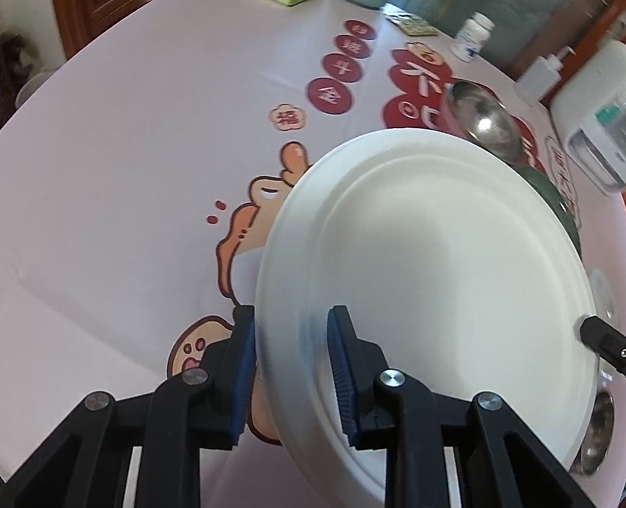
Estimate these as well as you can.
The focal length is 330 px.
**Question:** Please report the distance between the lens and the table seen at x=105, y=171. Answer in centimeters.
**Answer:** 22.7cm

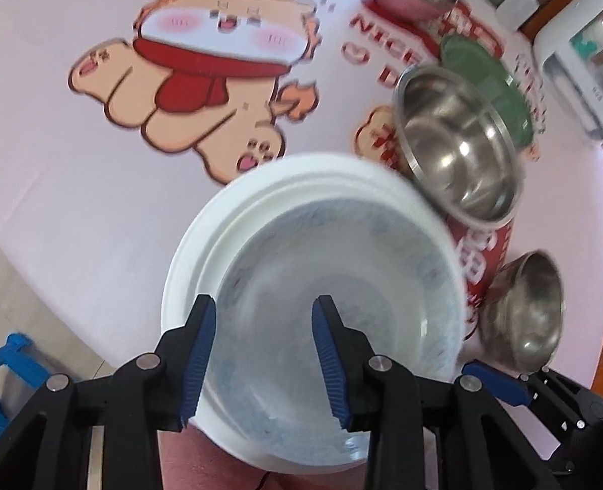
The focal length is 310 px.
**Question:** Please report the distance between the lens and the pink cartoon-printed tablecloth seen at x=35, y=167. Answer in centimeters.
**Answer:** 16.8cm

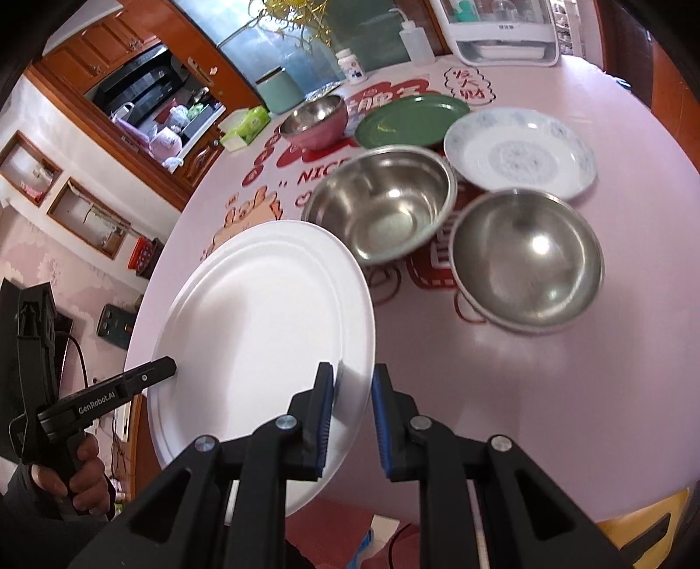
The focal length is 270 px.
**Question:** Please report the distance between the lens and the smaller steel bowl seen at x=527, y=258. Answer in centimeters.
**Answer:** 16.1cm

